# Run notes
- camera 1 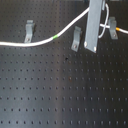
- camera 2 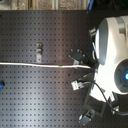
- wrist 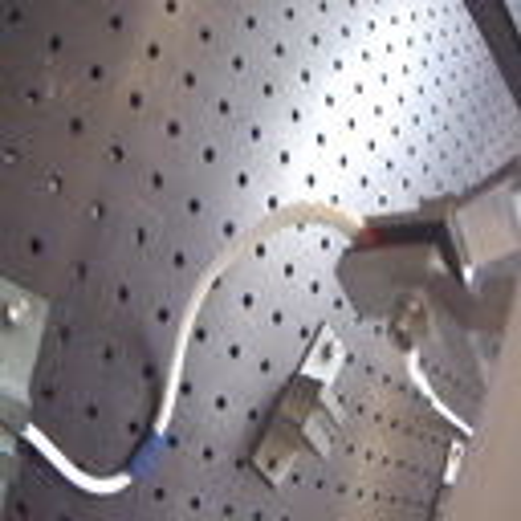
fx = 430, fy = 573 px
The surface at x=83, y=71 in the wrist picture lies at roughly 19.9 cm from the camera.
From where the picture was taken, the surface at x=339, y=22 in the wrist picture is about 30.5 cm away.
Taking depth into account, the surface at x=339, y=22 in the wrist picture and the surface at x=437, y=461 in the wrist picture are 33.1 cm apart.
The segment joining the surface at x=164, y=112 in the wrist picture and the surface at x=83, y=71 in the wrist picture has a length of 4.9 cm.
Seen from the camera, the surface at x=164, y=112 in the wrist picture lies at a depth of 22.7 cm.
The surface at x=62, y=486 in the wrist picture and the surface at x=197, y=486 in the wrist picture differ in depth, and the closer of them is the surface at x=62, y=486 in the wrist picture.
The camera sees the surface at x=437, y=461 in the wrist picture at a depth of 40.0 cm.
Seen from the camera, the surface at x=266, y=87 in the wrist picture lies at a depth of 27.2 cm.
